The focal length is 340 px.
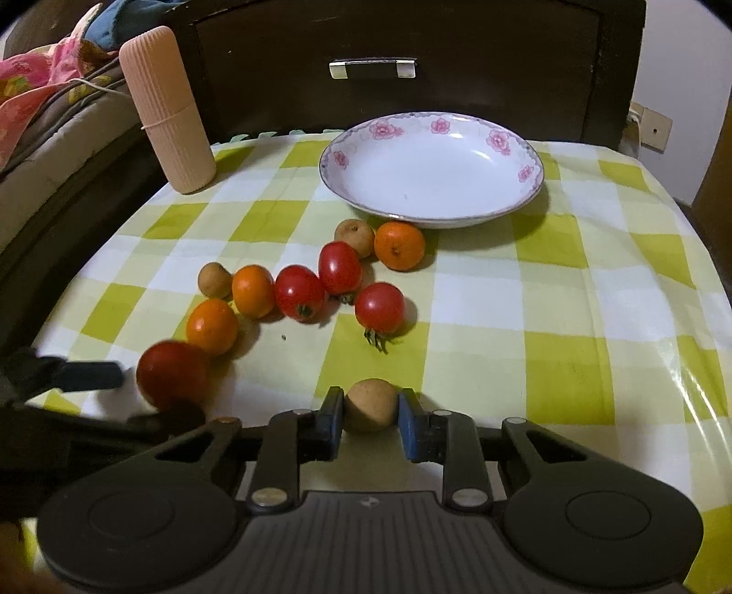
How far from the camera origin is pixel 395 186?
0.276m

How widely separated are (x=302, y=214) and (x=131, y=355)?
179mm

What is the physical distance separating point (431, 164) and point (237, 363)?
0.239 m

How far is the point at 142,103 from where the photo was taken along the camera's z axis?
0.223 metres

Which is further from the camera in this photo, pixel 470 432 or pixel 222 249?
pixel 222 249

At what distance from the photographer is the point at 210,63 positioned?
0.314 metres

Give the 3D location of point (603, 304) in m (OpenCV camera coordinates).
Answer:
(0.156, -0.009, 0.189)

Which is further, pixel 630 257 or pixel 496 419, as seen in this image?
pixel 630 257

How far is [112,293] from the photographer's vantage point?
0.243m

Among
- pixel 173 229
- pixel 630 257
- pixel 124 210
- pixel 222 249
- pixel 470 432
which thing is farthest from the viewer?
pixel 124 210

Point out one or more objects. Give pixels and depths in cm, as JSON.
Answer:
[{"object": "tall pink ribbed container", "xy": [167, 110], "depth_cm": 23.9}, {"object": "cloth", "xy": [595, 297], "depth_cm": 19.4}, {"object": "brown fruit", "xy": [371, 405], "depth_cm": 13.8}, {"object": "white flowered plate", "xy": [433, 172], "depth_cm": 28.5}, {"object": "blurred red tomato", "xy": [172, 375], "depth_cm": 15.3}]

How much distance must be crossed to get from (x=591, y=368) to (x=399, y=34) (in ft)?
1.131

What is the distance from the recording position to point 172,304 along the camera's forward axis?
0.754 ft

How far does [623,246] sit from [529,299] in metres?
0.108

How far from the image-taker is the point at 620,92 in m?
0.219

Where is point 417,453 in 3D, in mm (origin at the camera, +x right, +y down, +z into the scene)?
(15, 42, 100)

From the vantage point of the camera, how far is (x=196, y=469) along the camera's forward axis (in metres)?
0.061

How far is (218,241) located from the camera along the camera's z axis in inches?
10.49
